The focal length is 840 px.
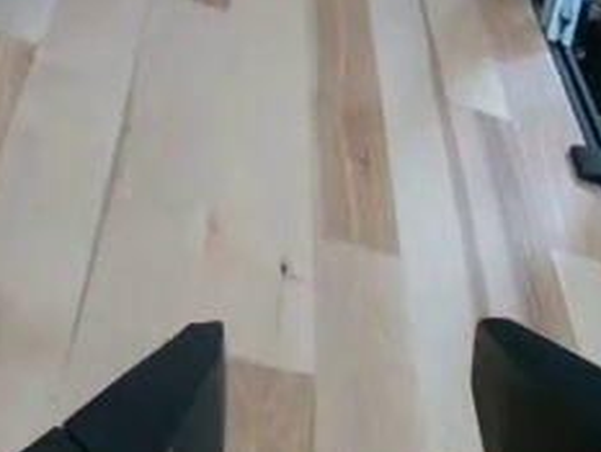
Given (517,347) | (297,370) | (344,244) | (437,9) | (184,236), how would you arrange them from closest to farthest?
(517,347) → (297,370) → (184,236) → (344,244) → (437,9)

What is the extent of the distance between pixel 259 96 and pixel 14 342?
0.198 m

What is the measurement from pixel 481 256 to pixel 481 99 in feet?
0.472

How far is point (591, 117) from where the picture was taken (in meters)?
0.556

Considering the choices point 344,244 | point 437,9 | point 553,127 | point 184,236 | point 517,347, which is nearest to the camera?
point 517,347

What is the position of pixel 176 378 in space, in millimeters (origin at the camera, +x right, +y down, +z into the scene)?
(-13, 16, 85)

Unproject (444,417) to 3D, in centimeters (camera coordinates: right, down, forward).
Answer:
(5.6, 7.5, 32.9)

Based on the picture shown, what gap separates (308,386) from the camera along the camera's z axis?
313mm

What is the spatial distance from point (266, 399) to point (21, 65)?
190mm

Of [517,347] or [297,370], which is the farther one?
[297,370]

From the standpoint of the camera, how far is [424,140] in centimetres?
45.8

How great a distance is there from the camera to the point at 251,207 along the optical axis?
368 millimetres

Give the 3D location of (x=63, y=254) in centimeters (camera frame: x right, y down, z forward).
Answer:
(-8.9, 1.1, 31.0)

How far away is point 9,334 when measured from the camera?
0.278m

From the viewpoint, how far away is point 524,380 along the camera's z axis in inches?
3.51

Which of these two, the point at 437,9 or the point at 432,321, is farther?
the point at 437,9

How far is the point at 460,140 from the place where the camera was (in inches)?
18.61

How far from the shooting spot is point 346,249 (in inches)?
14.71

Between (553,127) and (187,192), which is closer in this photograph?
(187,192)

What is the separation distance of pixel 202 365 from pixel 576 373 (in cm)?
3.9

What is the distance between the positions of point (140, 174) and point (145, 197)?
14 millimetres

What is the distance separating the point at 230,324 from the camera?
0.319 m

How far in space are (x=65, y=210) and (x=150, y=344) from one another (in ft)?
0.222
